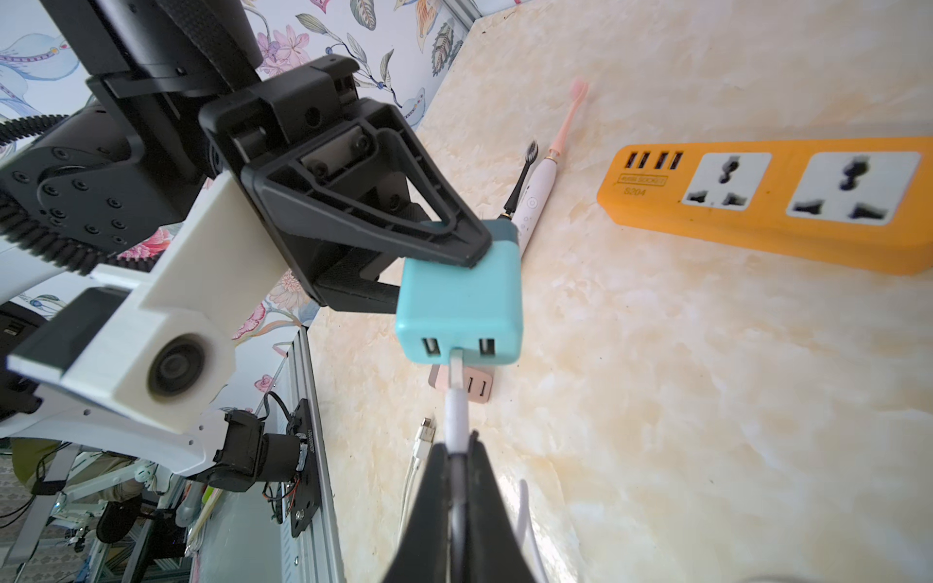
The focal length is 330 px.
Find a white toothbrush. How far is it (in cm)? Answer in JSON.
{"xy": [539, 187], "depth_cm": 32.1}
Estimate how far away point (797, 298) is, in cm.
17.4
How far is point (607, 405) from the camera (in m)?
0.225
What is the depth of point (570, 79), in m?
0.362
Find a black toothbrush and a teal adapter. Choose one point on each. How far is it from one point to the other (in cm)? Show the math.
Black toothbrush: pixel (510, 207), depth ≈ 34.7 cm
Teal adapter: pixel (458, 308), depth ≈ 9.9 cm
Gap in the image plane ≈ 9.8 cm
Depth gap = 34.7 - 9.9 = 24.8 cm
Distance = √(gap in the image plane² + depth gap²) = √(9.8² + 24.8²) = 26.7 cm
